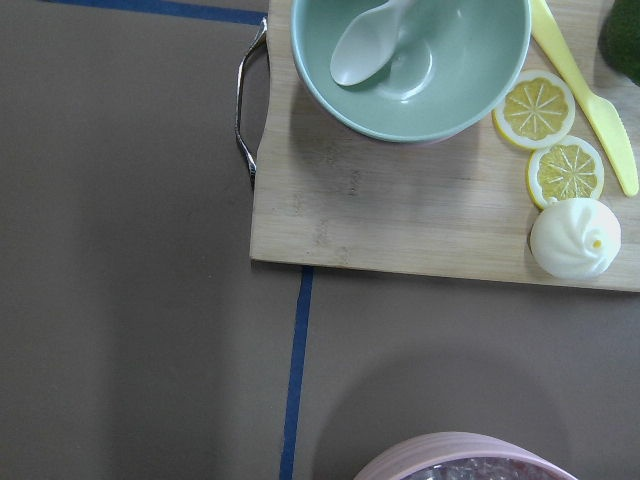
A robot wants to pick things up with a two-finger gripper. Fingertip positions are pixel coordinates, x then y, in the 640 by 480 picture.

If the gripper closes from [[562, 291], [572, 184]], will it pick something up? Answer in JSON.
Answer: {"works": true}

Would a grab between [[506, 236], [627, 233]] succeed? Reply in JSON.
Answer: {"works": true}

